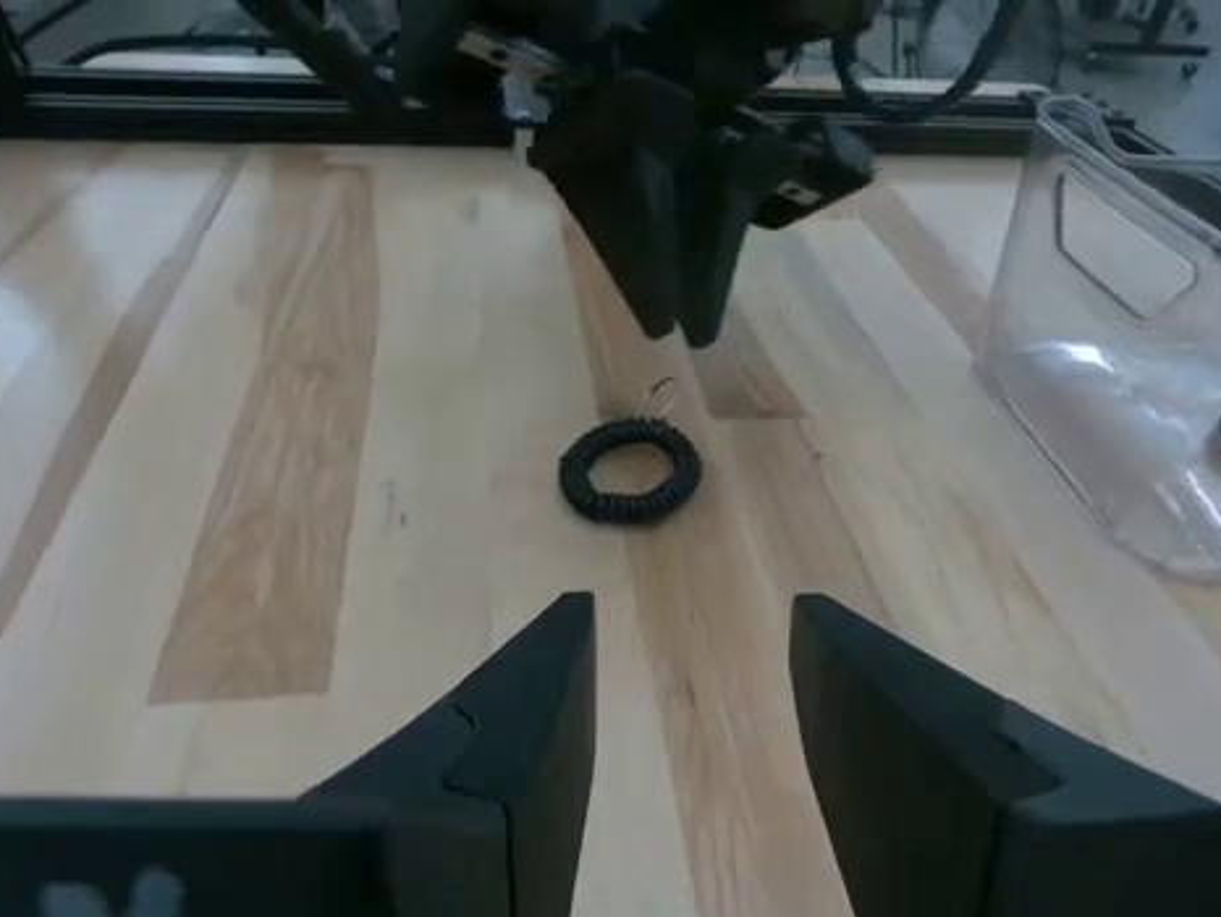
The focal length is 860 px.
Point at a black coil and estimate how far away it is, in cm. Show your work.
Position in the image: (601, 506)
Opposite edges: (559, 471), (700, 471)
Size in the image = 700 - 559 = 141 px
Actual size ≈ 4.8 cm
Depth = focal length · actual size / size in the image = 860 · 4.8 / 141 = 29.3 cm
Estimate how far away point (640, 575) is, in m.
0.265
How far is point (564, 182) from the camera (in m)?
0.293
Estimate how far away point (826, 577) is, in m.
0.270
